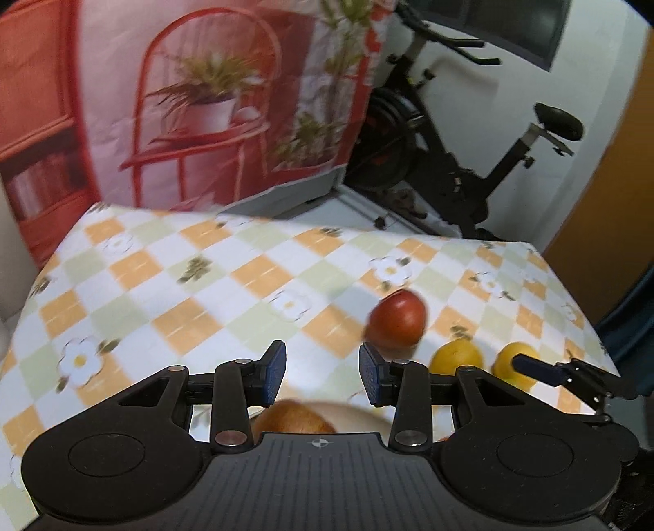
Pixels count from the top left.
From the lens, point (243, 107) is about 72.1 cm away.
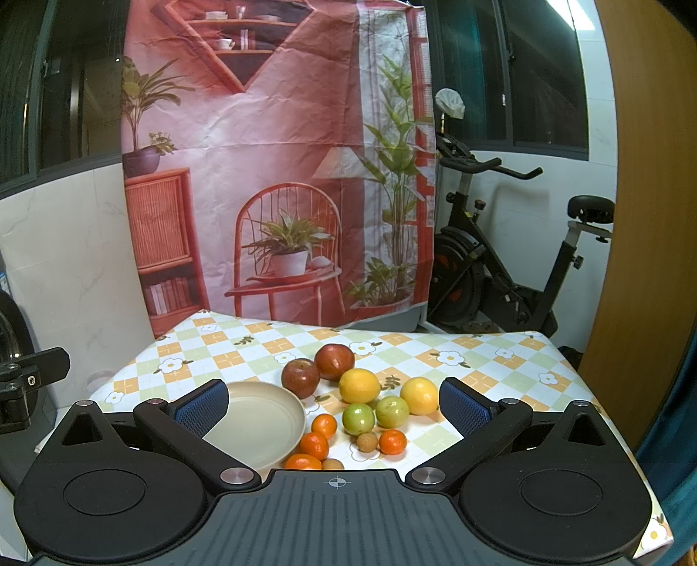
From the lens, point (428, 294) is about 156.4 cm away.
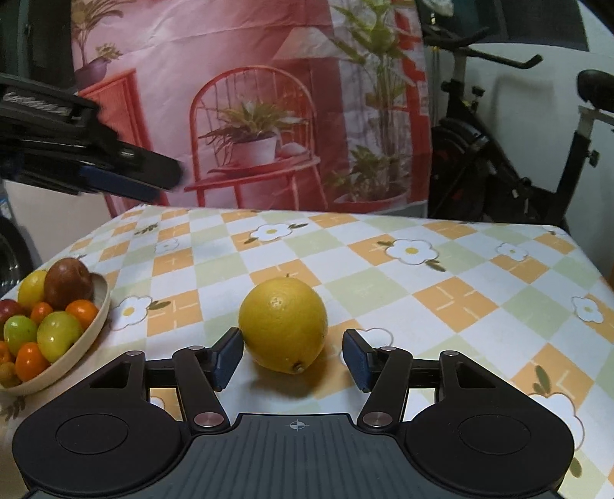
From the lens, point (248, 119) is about 80.1 cm away.
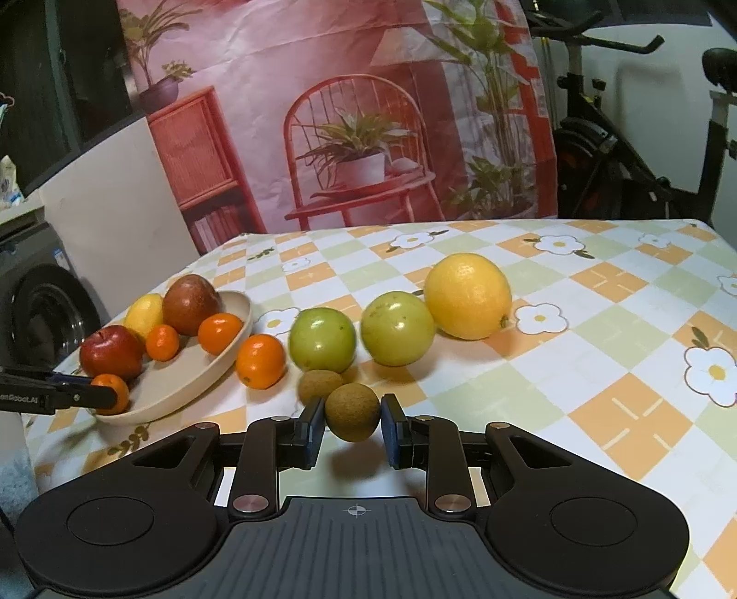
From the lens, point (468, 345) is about 21.9 cm away.
